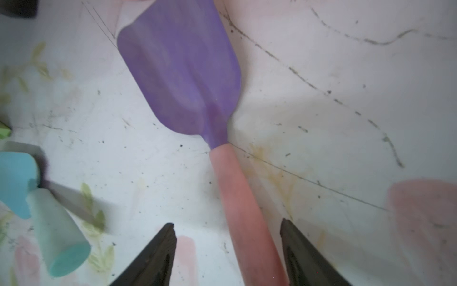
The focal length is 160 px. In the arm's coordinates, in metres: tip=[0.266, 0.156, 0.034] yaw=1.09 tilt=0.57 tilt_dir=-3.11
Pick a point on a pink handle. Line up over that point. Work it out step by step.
Pink handle: at (260, 266)
Where the gripper would land: (227, 230)
Error right in the picture: about 0.020 m
Error up in the picture: about -0.012 m
Picture right, in the arm's axes = (cos(yaw), sin(yaw)) = (cos(1.09), sin(1.09)) = (0.462, 0.887)
Picture up, in the arm's axes = (-sin(yaw), cos(yaw)) = (-0.887, 0.462)
Move = error right * picture right + error up * picture up = 0.020 * (0.462, 0.887) + (-0.012) * (-0.887, 0.462) = (0.020, 0.012) m
Target = tip + move = (0.266, 0.156) + (0.020, 0.012) = (0.286, 0.168) m
Length of the move = sqrt(0.020^2 + 0.012^2) = 0.023 m
Lined up before the move (within 0.02 m)? 0.023 >= 0.02, so no
